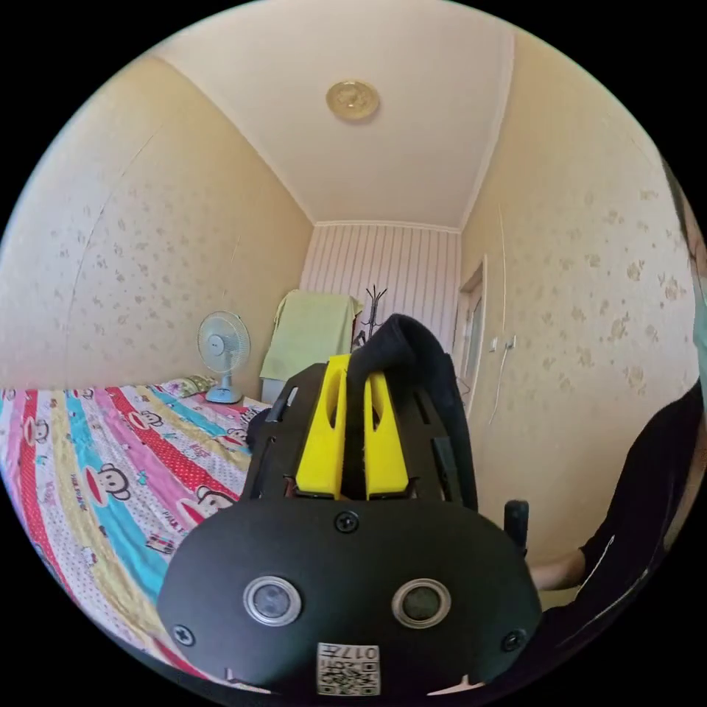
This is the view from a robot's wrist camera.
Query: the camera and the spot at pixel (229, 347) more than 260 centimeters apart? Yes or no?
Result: No.
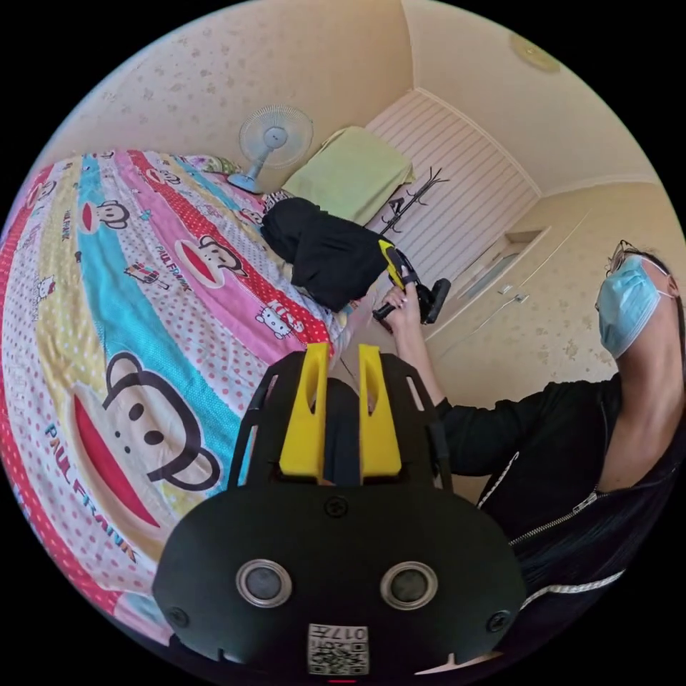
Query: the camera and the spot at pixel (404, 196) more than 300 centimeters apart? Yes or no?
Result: No.
